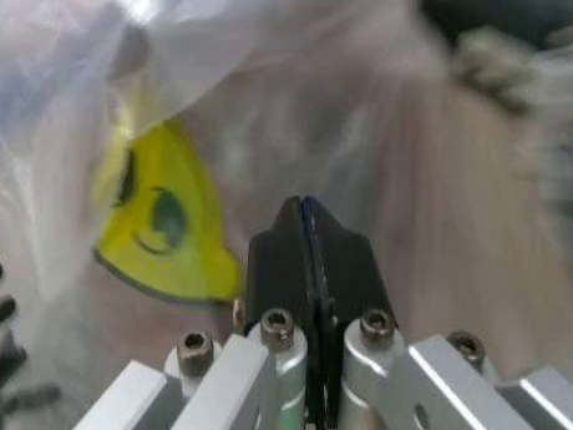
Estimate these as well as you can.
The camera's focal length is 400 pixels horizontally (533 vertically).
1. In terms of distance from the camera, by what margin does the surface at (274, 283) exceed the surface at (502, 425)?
From the camera, the surface at (274, 283) is more distant than the surface at (502, 425) by 4.0 cm.
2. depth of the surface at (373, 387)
Along the camera's viewing axis, the surface at (373, 387) is 8.8 cm out.
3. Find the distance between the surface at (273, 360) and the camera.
The distance between the camera and the surface at (273, 360) comes out to 8.1 cm.
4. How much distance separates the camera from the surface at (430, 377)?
In camera coordinates, the surface at (430, 377) has a depth of 7.2 cm.
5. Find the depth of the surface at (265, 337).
In this image, the depth of the surface at (265, 337) is roughly 8.7 cm.
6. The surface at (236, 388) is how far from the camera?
The distance between the camera and the surface at (236, 388) comes out to 7.0 cm.
